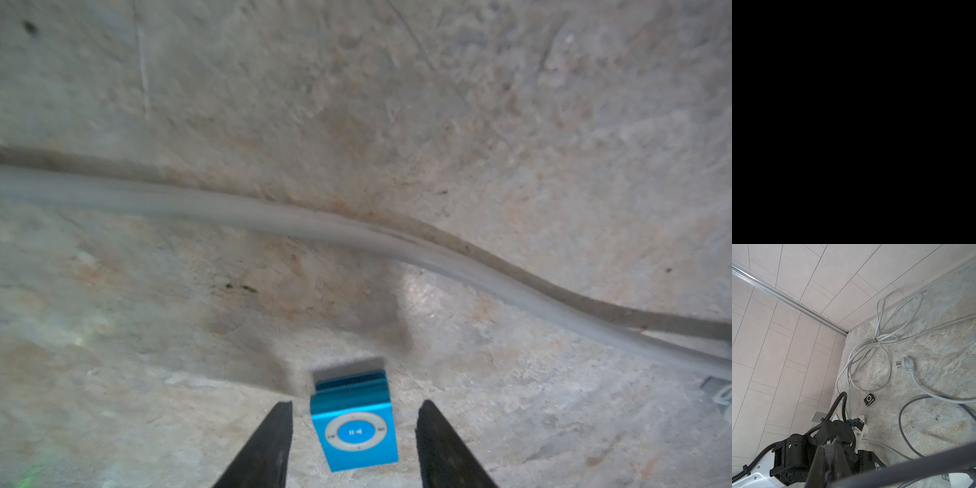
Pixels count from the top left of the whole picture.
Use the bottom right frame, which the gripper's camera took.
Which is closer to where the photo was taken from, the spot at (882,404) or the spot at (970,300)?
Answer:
The spot at (970,300).
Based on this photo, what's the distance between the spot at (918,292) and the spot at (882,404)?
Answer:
0.386 m.
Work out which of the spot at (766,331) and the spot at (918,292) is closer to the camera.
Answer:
The spot at (918,292).
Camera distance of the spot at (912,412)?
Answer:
0.410 m.
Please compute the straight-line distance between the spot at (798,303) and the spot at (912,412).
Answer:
0.709 m.
